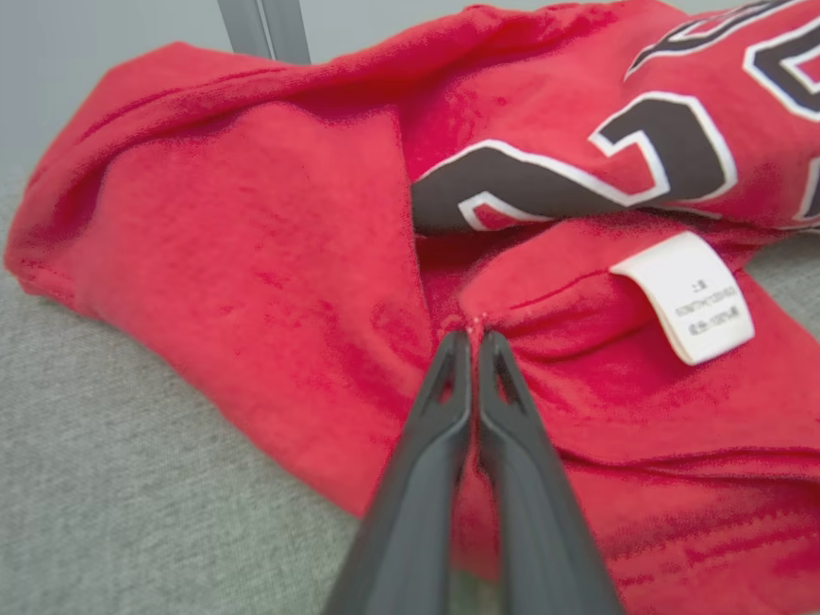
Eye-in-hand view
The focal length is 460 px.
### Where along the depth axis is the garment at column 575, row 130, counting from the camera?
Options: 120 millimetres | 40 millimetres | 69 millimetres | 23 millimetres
120 millimetres

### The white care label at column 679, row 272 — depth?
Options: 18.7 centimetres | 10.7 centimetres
10.7 centimetres

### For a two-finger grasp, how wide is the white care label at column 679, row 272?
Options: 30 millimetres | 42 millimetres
30 millimetres

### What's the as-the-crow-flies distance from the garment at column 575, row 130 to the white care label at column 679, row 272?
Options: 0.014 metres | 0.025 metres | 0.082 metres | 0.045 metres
0.045 metres

